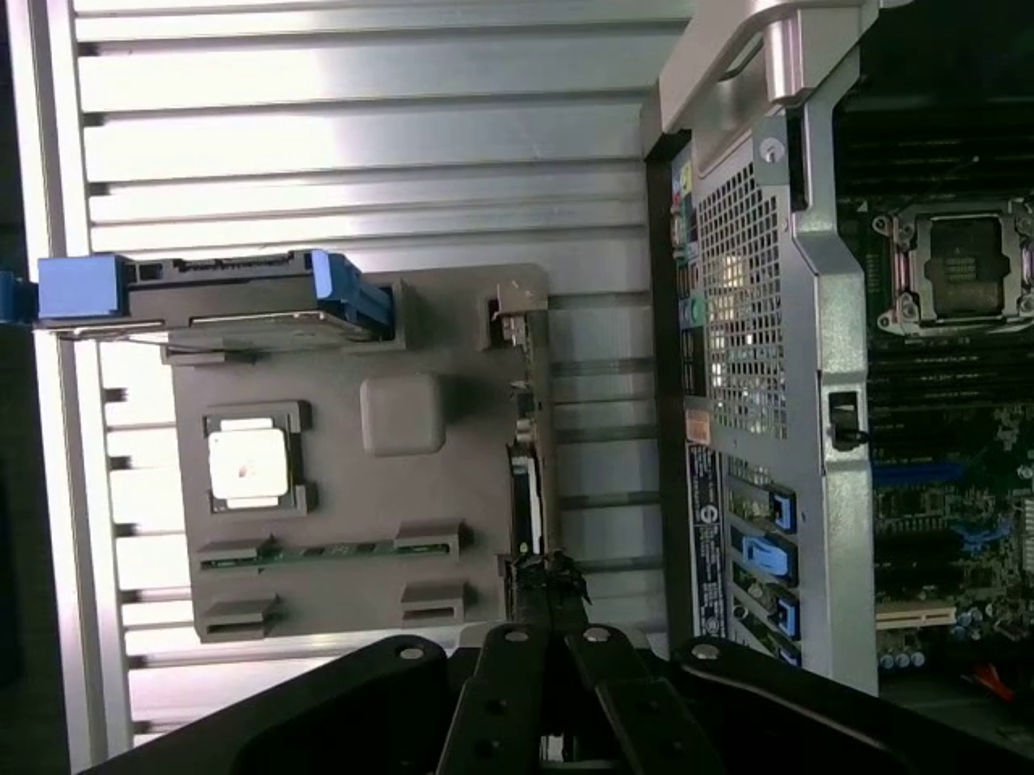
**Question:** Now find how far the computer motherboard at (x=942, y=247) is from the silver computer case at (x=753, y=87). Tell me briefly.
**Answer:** Roughly 7.7 in in a straight line.

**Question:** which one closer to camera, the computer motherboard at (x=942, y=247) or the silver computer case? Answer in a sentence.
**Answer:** It's the silver computer case.

